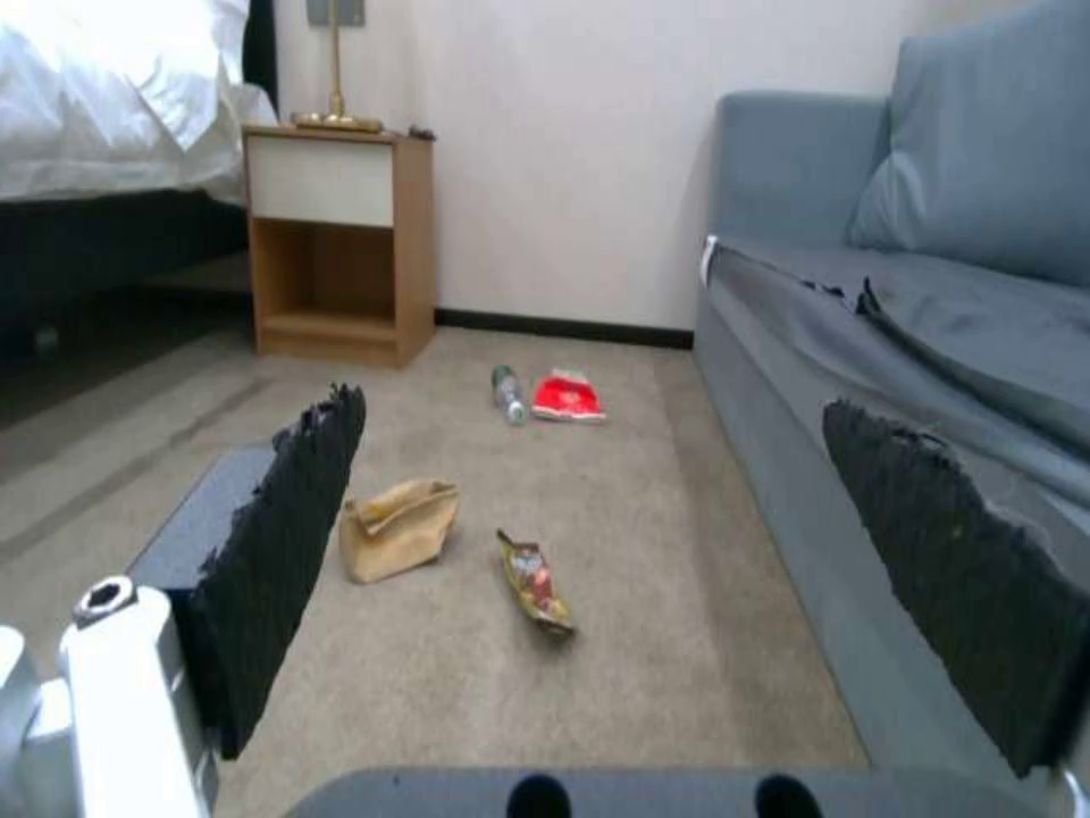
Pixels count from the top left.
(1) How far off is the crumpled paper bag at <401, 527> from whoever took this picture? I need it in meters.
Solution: It's about 0.782 meters away.
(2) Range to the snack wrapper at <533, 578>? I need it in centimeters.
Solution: 74.9 centimeters.
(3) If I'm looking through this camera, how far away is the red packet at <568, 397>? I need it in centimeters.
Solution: That's 124.7 centimeters.
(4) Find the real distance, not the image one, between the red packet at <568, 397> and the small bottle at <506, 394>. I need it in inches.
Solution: Estimated: 5.4 inches.
